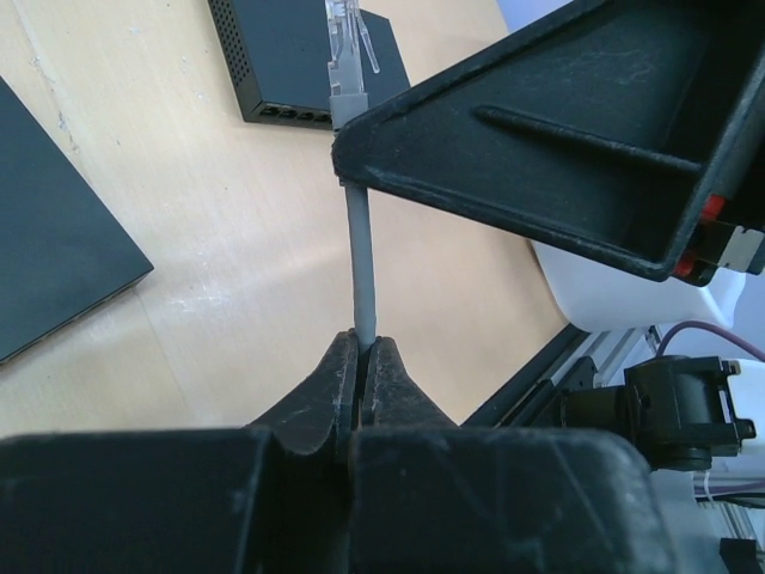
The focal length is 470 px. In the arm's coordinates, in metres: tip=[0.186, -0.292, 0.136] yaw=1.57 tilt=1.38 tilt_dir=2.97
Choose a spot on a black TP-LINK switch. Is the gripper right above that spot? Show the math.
Black TP-LINK switch: at (275, 42)
Spot straight below the gripper: (207, 403)
Gap right in the image ~ -0.006 m (measured in the arm's xy plane; from this camera angle, the point appears right of the landing spot)
Gap up in the image ~ 0.224 m
Image right, in the arm's axes = (cos(yaw), sin(yaw)) = (cos(1.57), sin(1.57)) = (0.001, 1.000)
Image up, in the arm's axes = (-sin(yaw), cos(yaw)) = (-1.000, 0.001)
Move = gap right * image right + gap up * image up = -0.006 * (0.001, 1.000) + 0.224 * (-1.000, 0.001) = (-0.224, -0.006) m
Target = tip + move = (0.186, -0.292) + (-0.224, -0.006) = (-0.038, -0.298) m
Length of the move = sqrt((-0.224)**2 + (-0.006)**2) = 0.224 m
Lined up (within 0.02 m)? 0.224 >= 0.02, so no
